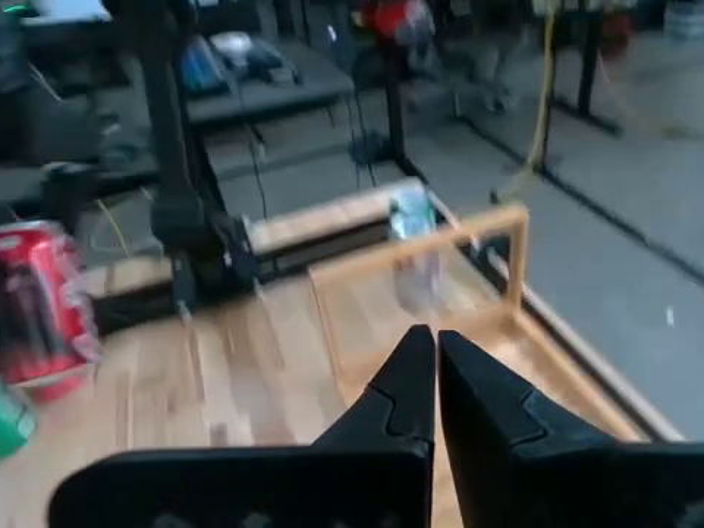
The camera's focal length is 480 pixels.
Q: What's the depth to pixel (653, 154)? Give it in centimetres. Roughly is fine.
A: 256 centimetres
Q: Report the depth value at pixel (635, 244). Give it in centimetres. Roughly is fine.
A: 198 centimetres
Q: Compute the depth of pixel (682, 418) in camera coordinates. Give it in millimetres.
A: 1318 millimetres
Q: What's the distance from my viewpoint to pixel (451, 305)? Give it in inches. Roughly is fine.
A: 26 inches
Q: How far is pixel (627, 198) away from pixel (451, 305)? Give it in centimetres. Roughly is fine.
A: 207 centimetres
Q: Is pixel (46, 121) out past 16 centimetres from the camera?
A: Yes
